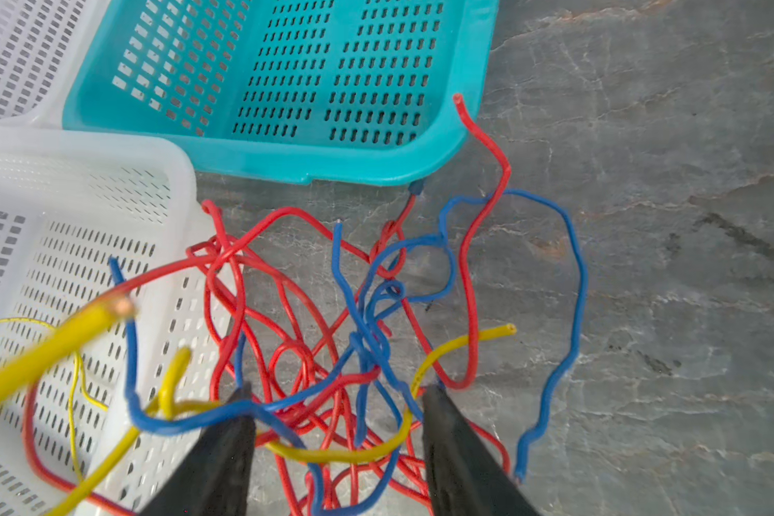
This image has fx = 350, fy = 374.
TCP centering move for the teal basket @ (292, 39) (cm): 4 left, 7 up
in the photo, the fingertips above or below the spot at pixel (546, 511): above
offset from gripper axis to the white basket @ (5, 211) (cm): 33 left, 7 down
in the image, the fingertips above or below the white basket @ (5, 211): below
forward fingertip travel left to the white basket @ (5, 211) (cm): 25
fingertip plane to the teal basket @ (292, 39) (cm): 29
